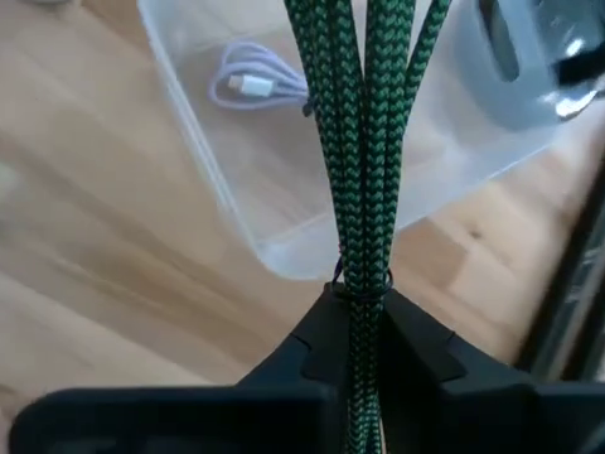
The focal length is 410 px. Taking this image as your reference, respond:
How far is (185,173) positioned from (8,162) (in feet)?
0.28

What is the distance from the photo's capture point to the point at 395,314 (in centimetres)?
8.2

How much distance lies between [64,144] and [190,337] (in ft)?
0.40

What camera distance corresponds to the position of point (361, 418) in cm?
9.1

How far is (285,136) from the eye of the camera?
26.0cm

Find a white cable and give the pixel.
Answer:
(245,83)

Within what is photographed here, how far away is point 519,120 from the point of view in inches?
12.99

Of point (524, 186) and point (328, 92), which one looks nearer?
point (328, 92)

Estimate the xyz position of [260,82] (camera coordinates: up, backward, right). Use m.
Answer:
(0.085, -0.241, -0.024)

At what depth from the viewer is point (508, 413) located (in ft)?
0.13

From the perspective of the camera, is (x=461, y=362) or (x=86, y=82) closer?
(x=461, y=362)

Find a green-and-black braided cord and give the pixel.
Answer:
(358, 139)

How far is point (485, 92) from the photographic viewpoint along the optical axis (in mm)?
316

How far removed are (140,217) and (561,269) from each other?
0.34 m

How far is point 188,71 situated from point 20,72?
0.266ft

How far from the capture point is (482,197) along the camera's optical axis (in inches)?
12.62

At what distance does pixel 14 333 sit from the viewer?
206 millimetres

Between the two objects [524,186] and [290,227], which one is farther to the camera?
[524,186]

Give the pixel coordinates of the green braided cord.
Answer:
(357, 273)

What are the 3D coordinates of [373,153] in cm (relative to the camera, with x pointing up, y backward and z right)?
(1.4, -7.8, 1.4)
